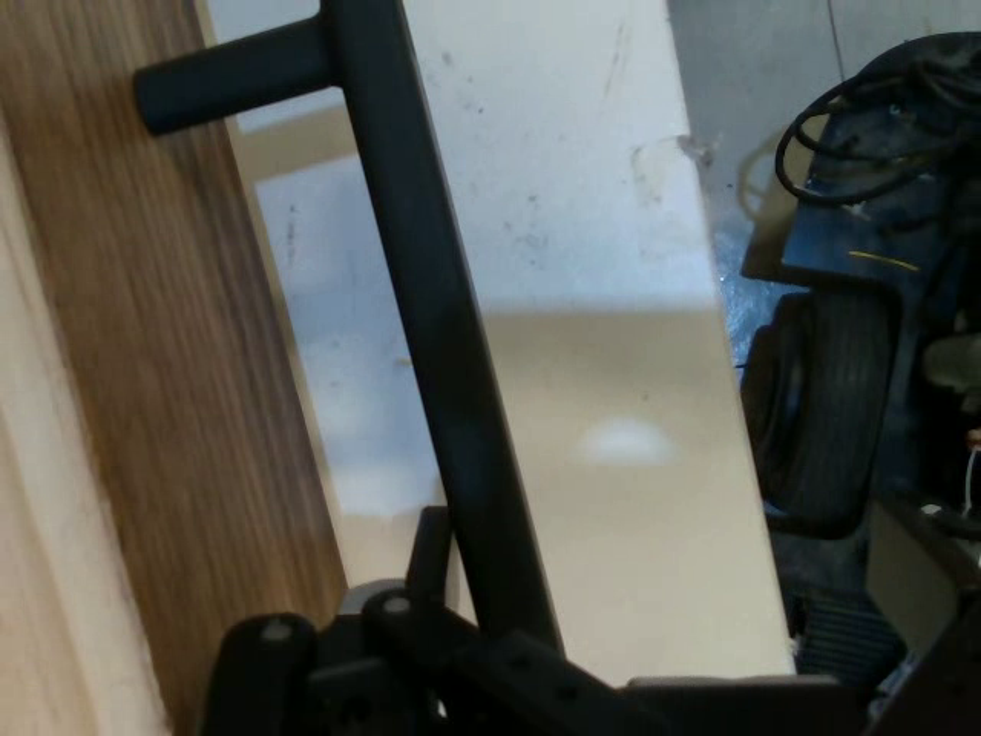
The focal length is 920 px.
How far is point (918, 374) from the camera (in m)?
0.66
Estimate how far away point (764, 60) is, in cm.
76.0
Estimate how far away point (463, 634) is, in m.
0.12
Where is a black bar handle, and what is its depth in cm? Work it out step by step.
Pixel: (278, 65)
Opposite edges: (138, 107), (328, 49)
Size in the image = √((328 − 138)² + (107 − 49)²) = 199 px
Real size ≈ 3.8 cm
Depth = focal length × real size ÷ size in the image = 920 × 3.8 ÷ 199 = 17.6 cm
